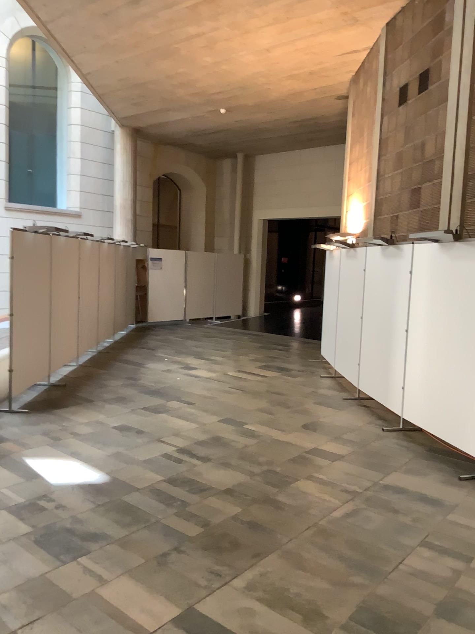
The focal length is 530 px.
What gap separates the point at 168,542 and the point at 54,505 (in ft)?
2.98

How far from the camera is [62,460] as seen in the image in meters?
4.28

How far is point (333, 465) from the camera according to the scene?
4.42 meters

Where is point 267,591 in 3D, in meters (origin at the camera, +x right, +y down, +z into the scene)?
(0.16, 1.45, 2.73)

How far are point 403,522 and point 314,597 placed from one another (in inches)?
42.0

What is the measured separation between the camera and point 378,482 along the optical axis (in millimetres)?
4113

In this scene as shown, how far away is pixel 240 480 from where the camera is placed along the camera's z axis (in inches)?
159

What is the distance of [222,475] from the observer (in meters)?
4.12

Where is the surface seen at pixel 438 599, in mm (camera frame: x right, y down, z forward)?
(1031, 1479, 2713)

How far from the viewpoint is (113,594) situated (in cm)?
265

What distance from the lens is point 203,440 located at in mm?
4852

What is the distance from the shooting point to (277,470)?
4.27 meters

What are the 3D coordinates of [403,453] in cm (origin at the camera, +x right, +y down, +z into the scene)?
(150, 129, 478)

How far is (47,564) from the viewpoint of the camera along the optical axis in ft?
9.41
